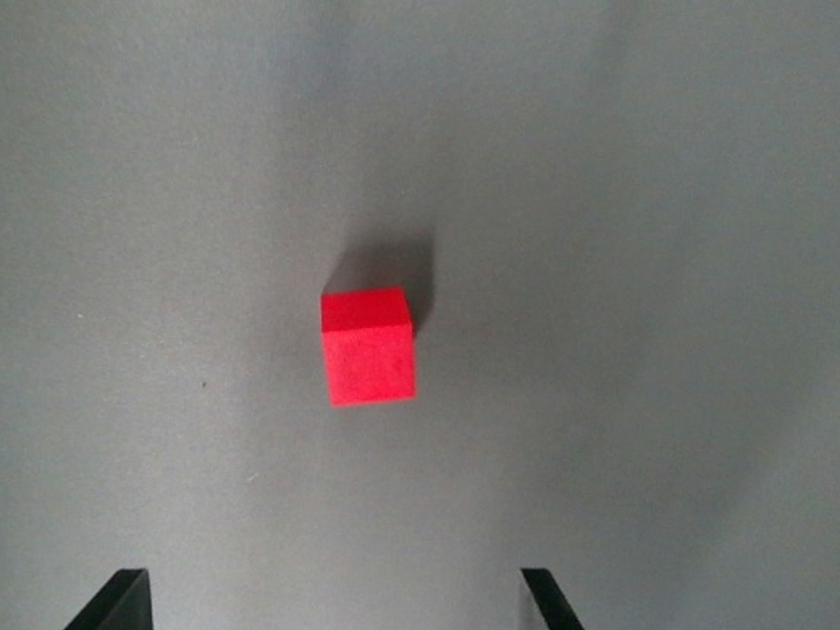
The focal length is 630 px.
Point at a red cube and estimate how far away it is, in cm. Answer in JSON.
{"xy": [367, 325], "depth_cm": 24.3}
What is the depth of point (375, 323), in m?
0.244
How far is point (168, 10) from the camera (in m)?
0.211
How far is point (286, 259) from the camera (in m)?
0.262
